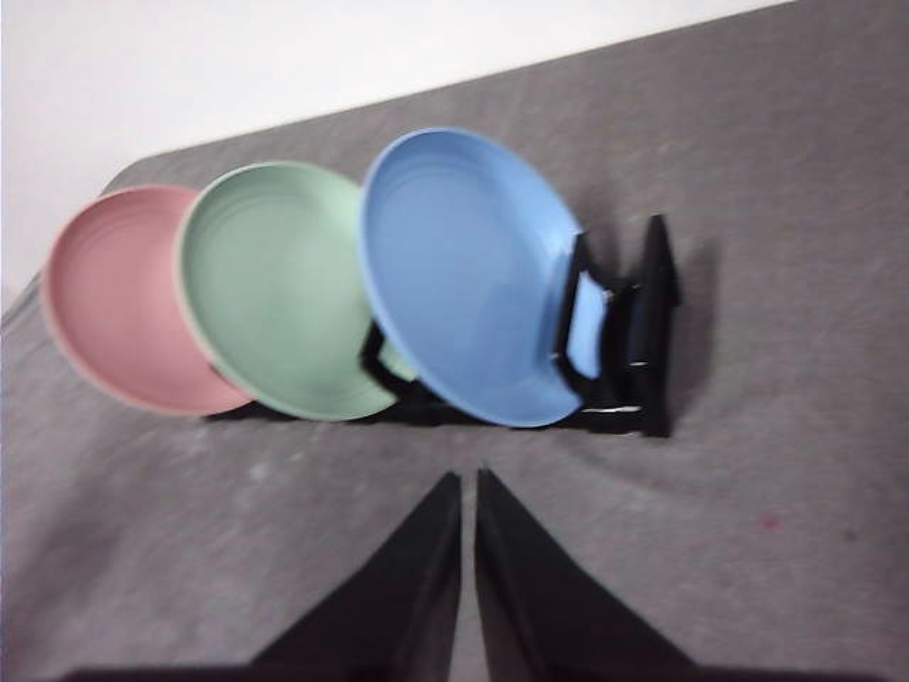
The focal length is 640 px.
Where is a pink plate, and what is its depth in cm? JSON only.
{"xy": [108, 294], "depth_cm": 50.1}
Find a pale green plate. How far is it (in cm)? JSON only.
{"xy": [273, 299], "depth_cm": 47.5}
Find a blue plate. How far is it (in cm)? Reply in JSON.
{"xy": [469, 235], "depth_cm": 42.9}
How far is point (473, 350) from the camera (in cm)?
39.8
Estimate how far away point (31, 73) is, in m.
0.903
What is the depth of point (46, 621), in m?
0.498
